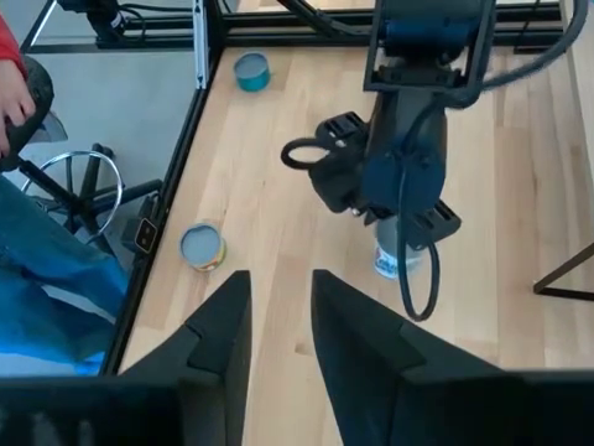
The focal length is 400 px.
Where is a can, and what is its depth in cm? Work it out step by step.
Position in the image: (203, 247)
Opposite edges: (186, 230), (220, 263)
Size in the image = √((220 − 186)² + (263 − 230)²) = 47 px
Physical size ≈ 7.1 cm
Distance = focal length × physical size ÷ size in the image = 400 × 7.1 ÷ 47 = 60.4 cm
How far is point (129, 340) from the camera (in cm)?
57.3
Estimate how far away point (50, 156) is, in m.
1.784
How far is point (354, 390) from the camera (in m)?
0.078
